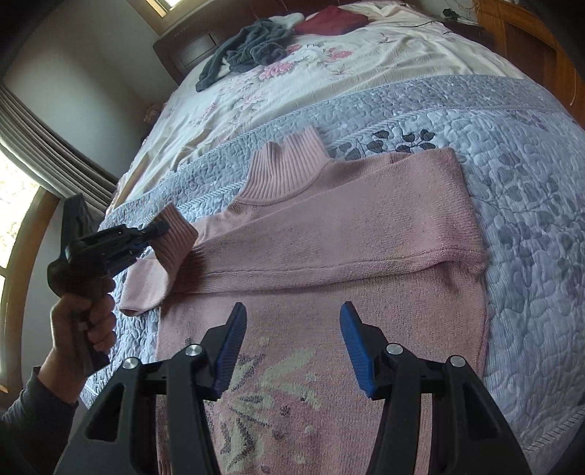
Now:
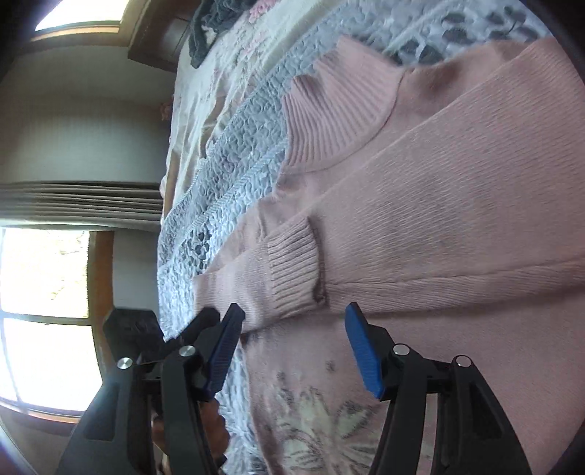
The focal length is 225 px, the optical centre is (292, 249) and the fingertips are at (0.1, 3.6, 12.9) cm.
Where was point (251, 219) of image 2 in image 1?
[198, 227]
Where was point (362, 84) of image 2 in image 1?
[305, 161]
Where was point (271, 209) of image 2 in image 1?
[216, 223]
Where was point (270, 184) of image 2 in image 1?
[220, 207]
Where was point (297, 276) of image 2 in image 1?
[223, 265]
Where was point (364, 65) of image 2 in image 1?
[312, 150]
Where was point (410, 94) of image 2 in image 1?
[327, 174]
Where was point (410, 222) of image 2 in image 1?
[302, 240]
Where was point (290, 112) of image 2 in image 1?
[254, 164]
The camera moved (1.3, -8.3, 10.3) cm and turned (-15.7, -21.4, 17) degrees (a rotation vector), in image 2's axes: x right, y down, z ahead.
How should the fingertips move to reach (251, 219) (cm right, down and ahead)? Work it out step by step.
Same point in image 1: (198, 227)
Lens distortion: small
Corrected for the turn = (198, 227) rotated by (15.7, 21.4, -17) degrees = (273, 182)
Parallax in y = 182 - 219 = -37 px
Pixels from centre = 182 - 249 = -67 px
Depth = (focal length · move down - pixels from centre · move ahead) / parallax = (225 · (-8.3) - (-67) · 10.3) / (-37) = (-1867.5 - (-690.1)) / (-37) = -1177.4 / (-37) = 31.8 cm
Right of the camera = (x - centre x) · depth / focal length = (251 - 292) · 31.8 / 225 = -5.8 cm
Down from the camera = (y - centre y) · depth / focal length = (219 - 249) · 31.8 / 225 = -4.2 cm
Offset = (right, down, depth) - fingertips = (-5.8, -4.2, 31.8) - (0.1, 3.6, 12.9) = (-5.9, -7.8, 18.9) cm
Between the fingers? no
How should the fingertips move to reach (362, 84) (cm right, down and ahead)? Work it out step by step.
Same point in image 1: (305, 161)
Lens distortion: too large to triangulate
Depth ≈ 16.9 cm
Right of the camera ≈ 6.9 cm
Down from the camera ≈ -16.2 cm
Offset = (right, down, depth) - fingertips = (6.9, -16.2, 16.9) - (0.1, 3.6, 12.9) = (6.8, -19.8, 4.0) cm
Between the fingers? no
